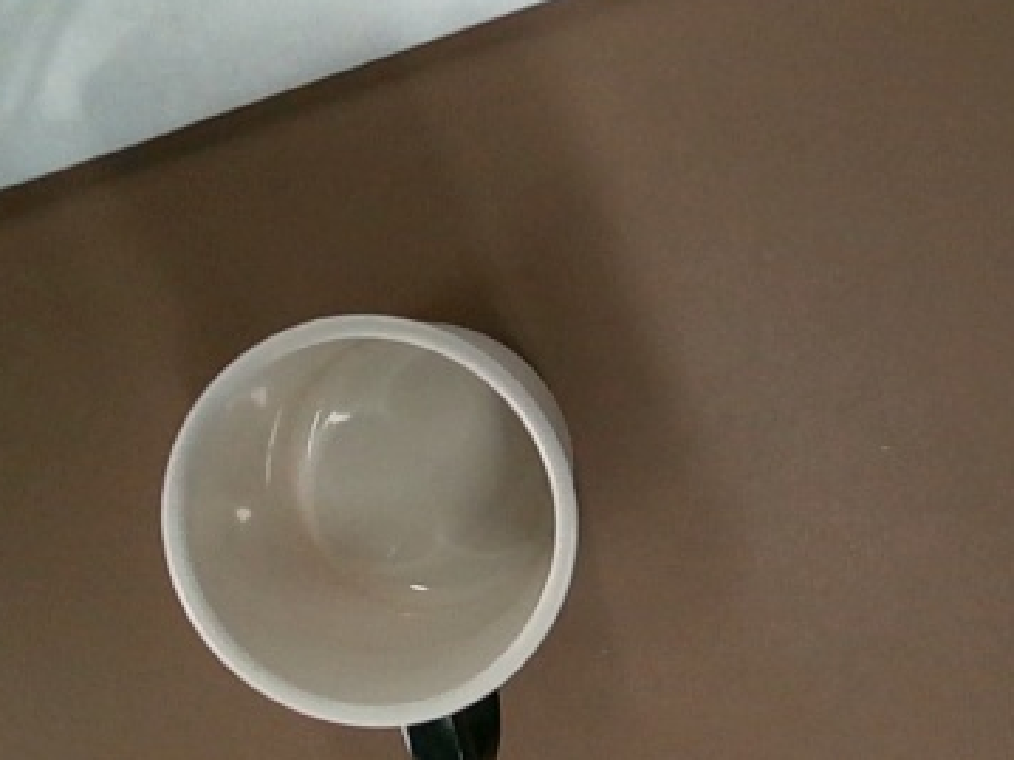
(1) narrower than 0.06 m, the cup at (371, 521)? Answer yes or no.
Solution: No.
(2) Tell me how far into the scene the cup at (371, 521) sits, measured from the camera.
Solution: 13 in.
